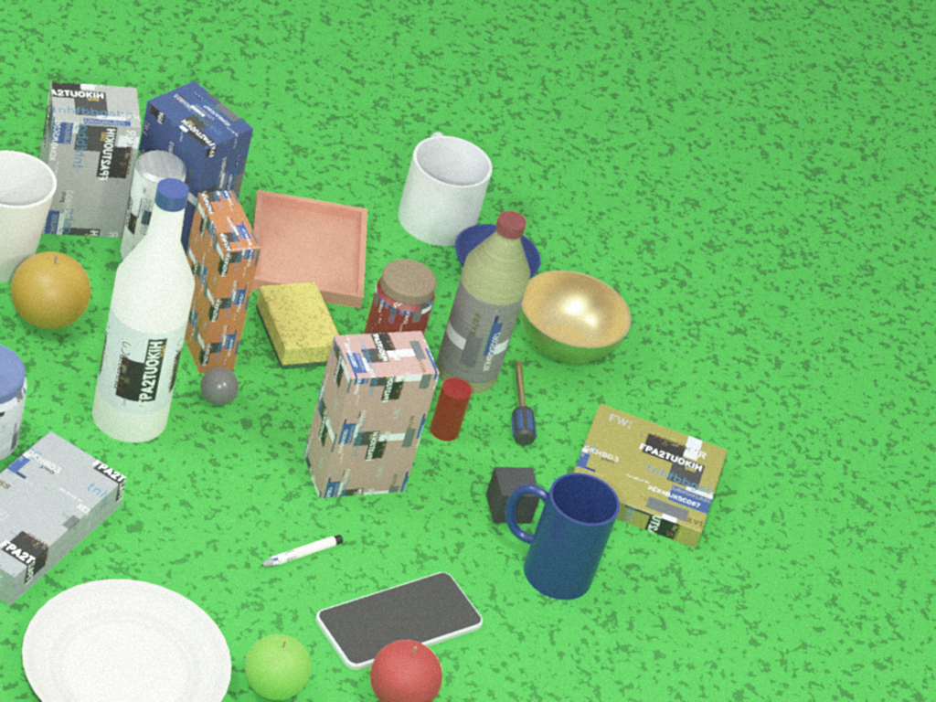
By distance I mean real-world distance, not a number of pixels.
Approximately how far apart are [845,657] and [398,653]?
49.0 centimetres

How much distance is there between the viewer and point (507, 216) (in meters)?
2.659

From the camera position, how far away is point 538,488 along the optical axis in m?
2.551

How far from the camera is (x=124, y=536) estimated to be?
8.245ft

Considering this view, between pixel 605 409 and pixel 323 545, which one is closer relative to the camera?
pixel 323 545

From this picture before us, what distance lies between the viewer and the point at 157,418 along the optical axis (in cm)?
260.0

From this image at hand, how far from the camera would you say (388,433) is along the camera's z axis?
2571 mm

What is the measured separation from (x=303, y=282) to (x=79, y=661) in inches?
23.82

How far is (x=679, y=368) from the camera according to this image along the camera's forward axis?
2878mm

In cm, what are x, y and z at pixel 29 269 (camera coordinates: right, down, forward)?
(-44.7, -8.3, 265.9)

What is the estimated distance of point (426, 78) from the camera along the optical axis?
3.171 m

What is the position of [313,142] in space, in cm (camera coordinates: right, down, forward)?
(-17.9, -24.3, 302.9)

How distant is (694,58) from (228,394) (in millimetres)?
959

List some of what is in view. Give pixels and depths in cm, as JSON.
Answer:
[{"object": "bottle", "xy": [485, 306], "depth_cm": 269.0}, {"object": "mug", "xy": [443, 189], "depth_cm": 288.8}]

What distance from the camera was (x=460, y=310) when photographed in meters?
2.714

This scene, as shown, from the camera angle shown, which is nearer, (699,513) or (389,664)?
(389,664)

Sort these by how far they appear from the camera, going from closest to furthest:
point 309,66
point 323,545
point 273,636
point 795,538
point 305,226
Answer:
point 273,636 < point 323,545 < point 795,538 < point 305,226 < point 309,66

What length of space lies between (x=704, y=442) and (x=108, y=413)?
63.2cm
